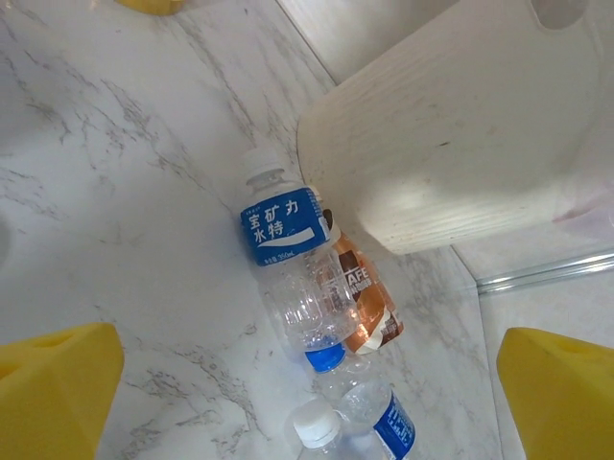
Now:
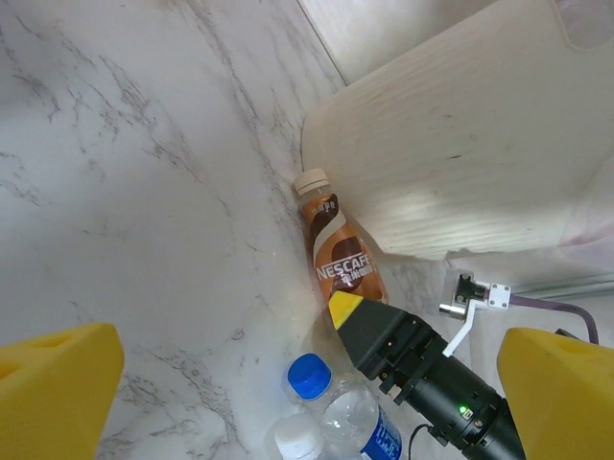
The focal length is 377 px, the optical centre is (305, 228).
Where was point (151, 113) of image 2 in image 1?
[152, 128]
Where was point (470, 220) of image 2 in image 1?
[465, 204]
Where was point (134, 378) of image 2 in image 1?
[157, 372]
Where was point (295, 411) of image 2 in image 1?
[311, 398]
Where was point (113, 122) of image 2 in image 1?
[118, 139]
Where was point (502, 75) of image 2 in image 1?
[480, 62]
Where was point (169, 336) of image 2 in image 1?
[186, 334]
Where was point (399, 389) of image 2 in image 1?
moved
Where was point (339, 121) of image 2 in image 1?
[331, 120]
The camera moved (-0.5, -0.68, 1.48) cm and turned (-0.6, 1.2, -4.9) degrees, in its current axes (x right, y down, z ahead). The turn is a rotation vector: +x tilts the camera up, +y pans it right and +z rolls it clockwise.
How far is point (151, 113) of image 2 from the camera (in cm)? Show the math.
Match in image 1: (152, 128)
Lens distortion: small
Without the rotation = (152, 128) rotated by (0.6, -1.2, 4.9) degrees = (152, 110)
Parallax in y = 110 - 113 = -3 px, too small to triangulate
Depth ≈ 25.3 cm
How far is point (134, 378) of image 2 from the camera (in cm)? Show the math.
Match in image 1: (157, 372)
Lens distortion: small
Without the rotation = (157, 372) rotated by (0.6, -1.2, 4.9) degrees = (137, 355)
Parallax in y = 355 - 378 = -23 px
Pixels from centre = 355 - 228 = 127 px
Depth = (focal length · move down - pixels from centre · move ahead) / parallax = (377 · (-0.68) - 127 · 1.48) / (-23) = (-256.36 - 187.96) / (-23) = -444.32 / (-23) = 19.3 cm
